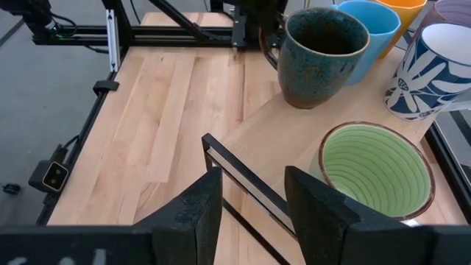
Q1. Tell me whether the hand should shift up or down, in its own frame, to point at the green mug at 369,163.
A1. Down.

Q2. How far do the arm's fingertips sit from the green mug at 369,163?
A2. Approximately 168 mm.

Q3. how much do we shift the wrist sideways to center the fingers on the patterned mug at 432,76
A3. Right by 223 mm.

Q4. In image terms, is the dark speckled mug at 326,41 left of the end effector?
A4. No.

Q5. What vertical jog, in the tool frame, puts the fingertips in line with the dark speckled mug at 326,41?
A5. Up by 60 mm.

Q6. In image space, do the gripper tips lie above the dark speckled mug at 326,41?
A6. No.

